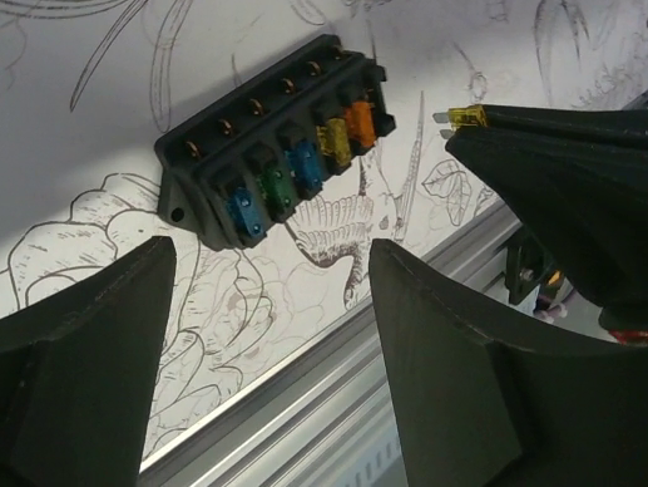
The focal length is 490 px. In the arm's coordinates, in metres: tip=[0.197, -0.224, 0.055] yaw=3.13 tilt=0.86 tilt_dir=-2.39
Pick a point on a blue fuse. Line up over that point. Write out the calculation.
Blue fuse: at (241, 205)
Where the gripper would land: (198, 215)
Error right in the image ≈ 0.009 m
Error up in the image ≈ 0.006 m
Image right, in the arm's axes = (cos(yaw), sin(yaw)) = (cos(3.13), sin(3.13)) = (-1.000, 0.012)
Image up, in the arm's axes = (-sin(yaw), cos(yaw)) = (-0.012, -1.000)
Move = error right × image right + error up × image up = 0.009 × (-1.000, 0.012) + 0.006 × (-0.012, -1.000) = (-0.009, -0.006) m
New position = tip + move = (0.197, -0.224) + (-0.009, -0.006) = (0.188, -0.230) m
Distance to move = √((-0.009)² + (-0.006)²) = 0.011 m
Lined up before moving (within 0.02 m)? 0.011 < 0.02, so yes
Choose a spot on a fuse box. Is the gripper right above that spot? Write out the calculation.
Fuse box: at (260, 151)
Where the gripper would land: (198, 215)
Error right in the image ≈ 0.020 m
Error up in the image ≈ 0.022 m
Image right, in the arm's axes = (cos(yaw), sin(yaw)) = (cos(3.13), sin(3.13)) = (-1.000, 0.012)
Image up, in the arm's axes = (-sin(yaw), cos(yaw)) = (-0.012, -1.000)
Move = error right × image right + error up × image up = 0.020 × (-1.000, 0.012) + 0.022 × (-0.012, -1.000) = (-0.020, -0.022) m
New position = tip + move = (0.197, -0.224) + (-0.020, -0.022) = (0.177, -0.246) m
Distance to move = √((-0.020)² + (-0.022)²) = 0.030 m
Lined up (within 0.02 m)? 0.030 ≥ 0.02, so no
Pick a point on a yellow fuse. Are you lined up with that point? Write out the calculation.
Yellow fuse: at (339, 134)
Where the gripper would land: (198, 215)
Error right in the image ≈ 0.053 m
Error up in the image ≈ 0.025 m
Image right, in the arm's axes = (cos(yaw), sin(yaw)) = (cos(3.13), sin(3.13)) = (-1.000, 0.012)
Image up, in the arm's axes = (-sin(yaw), cos(yaw)) = (-0.012, -1.000)
Move = error right × image right + error up × image up = 0.053 × (-1.000, 0.012) + 0.025 × (-0.012, -1.000) = (-0.053, -0.024) m
New position = tip + move = (0.197, -0.224) + (-0.053, -0.024) = (0.144, -0.248) m
Distance to move = √((-0.053)² + (-0.024)²) = 0.058 m
Lined up (within 0.02 m)? 0.058 ≥ 0.02, so no
